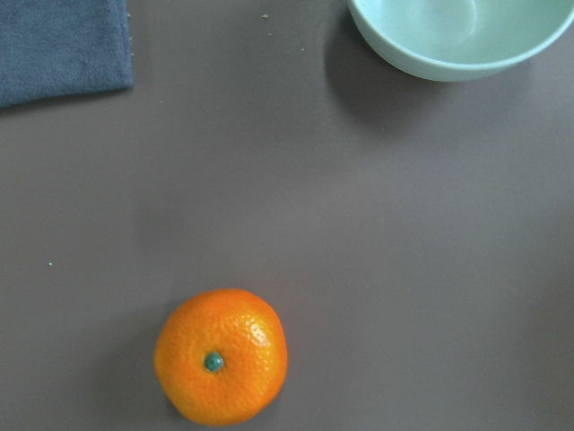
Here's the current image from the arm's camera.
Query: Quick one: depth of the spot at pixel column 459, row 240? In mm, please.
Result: About 264 mm
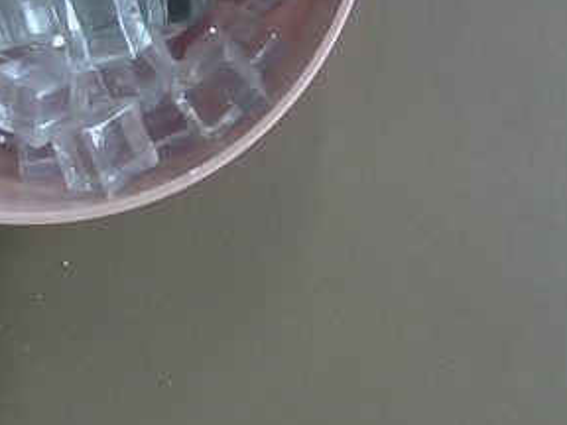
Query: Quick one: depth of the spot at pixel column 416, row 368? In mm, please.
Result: About 368 mm
